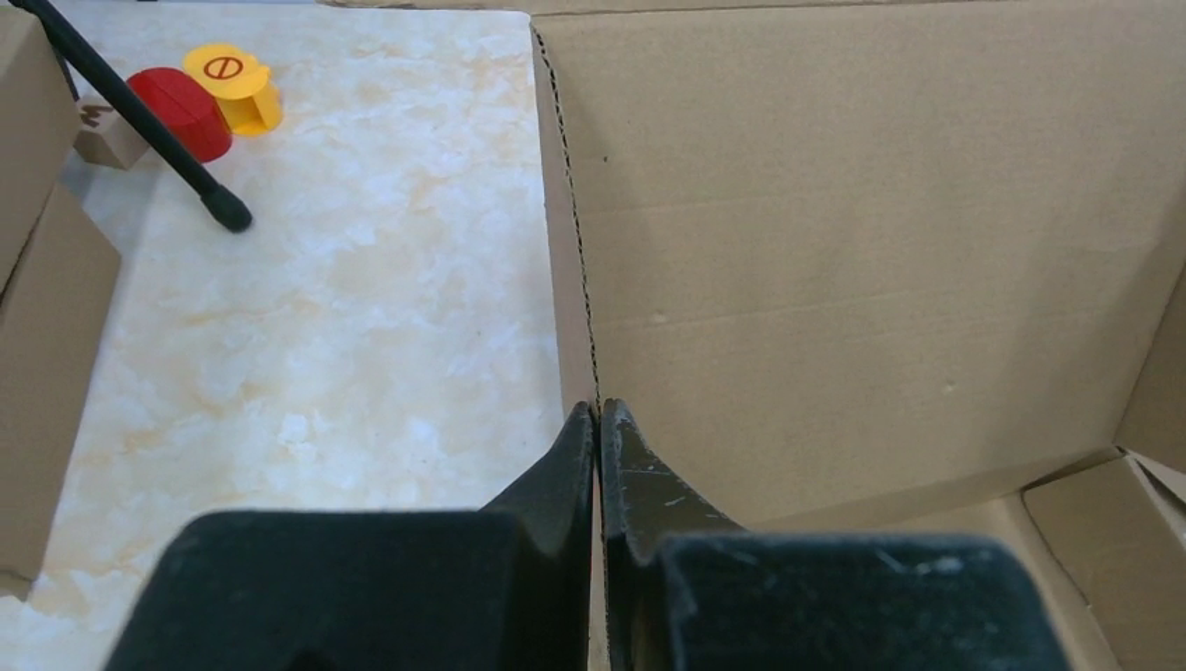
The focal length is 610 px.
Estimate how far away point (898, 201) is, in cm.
19.6
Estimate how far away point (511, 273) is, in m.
0.375
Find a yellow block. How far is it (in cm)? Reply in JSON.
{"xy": [224, 69], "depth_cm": 39.8}
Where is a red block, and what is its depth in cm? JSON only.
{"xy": [179, 101], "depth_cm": 37.9}
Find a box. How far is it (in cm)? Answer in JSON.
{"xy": [55, 299], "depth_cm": 29.0}
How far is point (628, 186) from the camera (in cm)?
17.4
